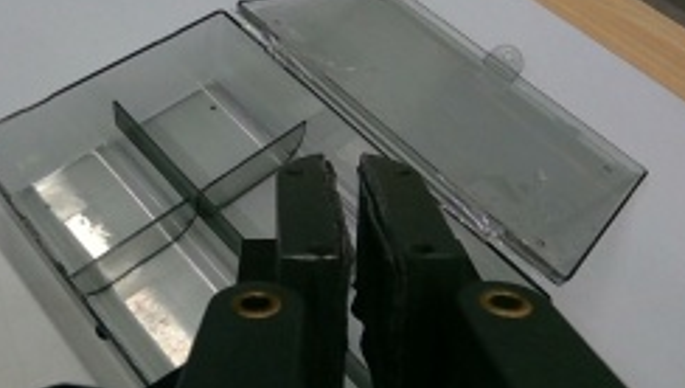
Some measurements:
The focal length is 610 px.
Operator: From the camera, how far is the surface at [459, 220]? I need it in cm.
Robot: ~23.5 centimeters
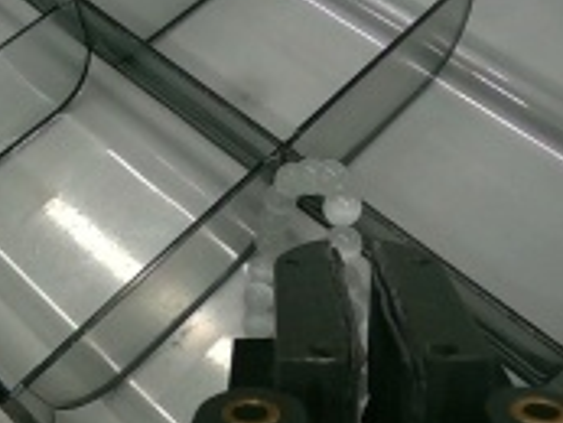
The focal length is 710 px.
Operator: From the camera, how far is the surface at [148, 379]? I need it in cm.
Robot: ~13.2 centimeters
